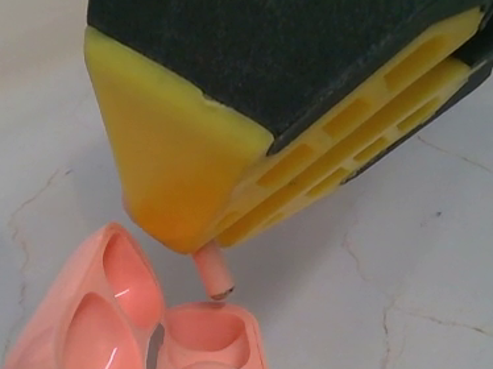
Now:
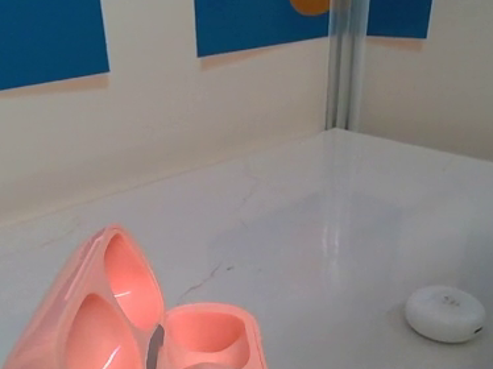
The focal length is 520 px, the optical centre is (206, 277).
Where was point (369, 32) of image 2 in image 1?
out of view
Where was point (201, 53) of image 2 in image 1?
out of view
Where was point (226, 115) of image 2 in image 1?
[46, 14]
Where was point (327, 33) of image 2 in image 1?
out of view
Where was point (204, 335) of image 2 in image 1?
moved
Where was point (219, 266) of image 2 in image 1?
[56, 173]
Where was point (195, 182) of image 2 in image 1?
[25, 95]
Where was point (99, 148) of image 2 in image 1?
out of view
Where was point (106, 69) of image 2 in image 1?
out of view
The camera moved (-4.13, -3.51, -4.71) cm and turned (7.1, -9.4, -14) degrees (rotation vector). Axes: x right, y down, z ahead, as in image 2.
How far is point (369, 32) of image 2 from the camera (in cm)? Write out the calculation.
Same point in image 1: out of view, so can't triangulate
Depth: about 76.5 cm
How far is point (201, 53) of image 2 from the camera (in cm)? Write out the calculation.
Same point in image 1: out of view, so can't triangulate
Depth: about 65.0 cm
